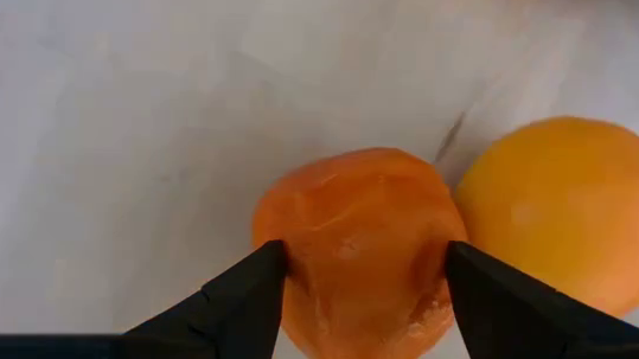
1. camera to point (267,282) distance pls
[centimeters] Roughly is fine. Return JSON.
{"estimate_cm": 9}
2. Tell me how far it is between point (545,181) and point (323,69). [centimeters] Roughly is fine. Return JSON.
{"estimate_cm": 9}
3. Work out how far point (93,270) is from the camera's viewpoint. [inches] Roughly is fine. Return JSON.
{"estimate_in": 6}
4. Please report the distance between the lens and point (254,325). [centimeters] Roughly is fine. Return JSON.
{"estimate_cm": 8}
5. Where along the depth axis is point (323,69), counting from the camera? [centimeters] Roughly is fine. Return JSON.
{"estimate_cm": 16}
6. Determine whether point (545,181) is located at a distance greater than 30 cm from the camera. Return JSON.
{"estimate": false}
